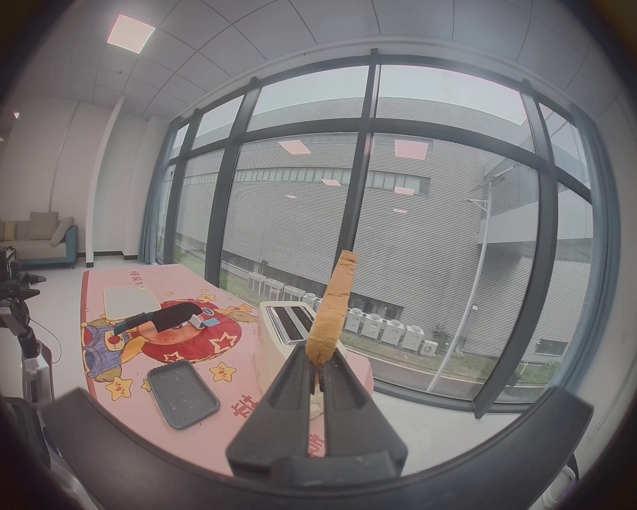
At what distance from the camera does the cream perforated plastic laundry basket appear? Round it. not visible
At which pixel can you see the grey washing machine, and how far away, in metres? not in this picture
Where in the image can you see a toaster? (289,332)
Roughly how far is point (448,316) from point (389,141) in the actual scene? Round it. 1.3m
